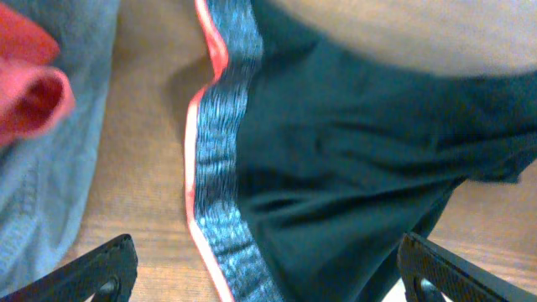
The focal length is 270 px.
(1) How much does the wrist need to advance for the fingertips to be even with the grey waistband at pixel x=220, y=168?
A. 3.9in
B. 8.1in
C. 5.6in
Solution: C
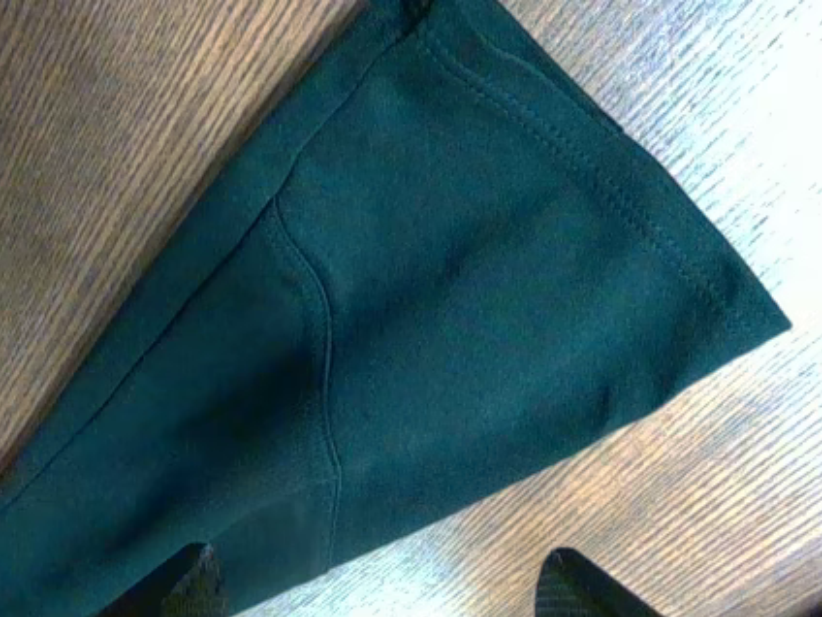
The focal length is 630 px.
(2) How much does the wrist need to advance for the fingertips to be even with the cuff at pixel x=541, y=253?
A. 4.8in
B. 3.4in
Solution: B
